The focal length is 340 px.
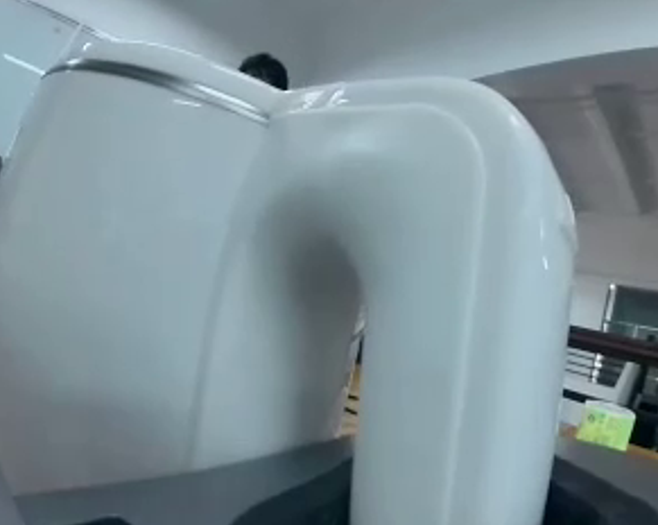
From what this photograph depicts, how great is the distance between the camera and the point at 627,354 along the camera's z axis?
789 millimetres

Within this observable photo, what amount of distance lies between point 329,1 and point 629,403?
23.457 feet

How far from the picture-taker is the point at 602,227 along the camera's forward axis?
513.7cm

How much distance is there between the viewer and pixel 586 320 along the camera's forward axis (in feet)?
16.937

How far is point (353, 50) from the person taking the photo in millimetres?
3072

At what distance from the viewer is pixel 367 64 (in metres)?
2.737

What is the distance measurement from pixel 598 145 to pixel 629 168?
2.471ft

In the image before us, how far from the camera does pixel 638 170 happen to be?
3.518 metres

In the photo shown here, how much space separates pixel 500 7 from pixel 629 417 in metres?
2.308

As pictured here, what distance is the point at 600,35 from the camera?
1039 mm

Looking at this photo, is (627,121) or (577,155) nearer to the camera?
(627,121)

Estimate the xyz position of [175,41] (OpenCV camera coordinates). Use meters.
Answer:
(-1.713, -2.188, 3.274)

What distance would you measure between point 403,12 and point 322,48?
146.2cm

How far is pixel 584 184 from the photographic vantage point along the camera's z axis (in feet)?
15.078

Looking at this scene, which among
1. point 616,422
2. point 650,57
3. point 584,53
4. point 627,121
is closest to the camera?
point 616,422

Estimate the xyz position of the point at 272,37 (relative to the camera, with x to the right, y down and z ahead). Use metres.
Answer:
(-0.793, -2.546, 3.691)

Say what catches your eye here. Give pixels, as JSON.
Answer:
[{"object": "handle", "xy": [444, 360]}]

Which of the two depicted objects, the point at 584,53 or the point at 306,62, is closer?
the point at 584,53
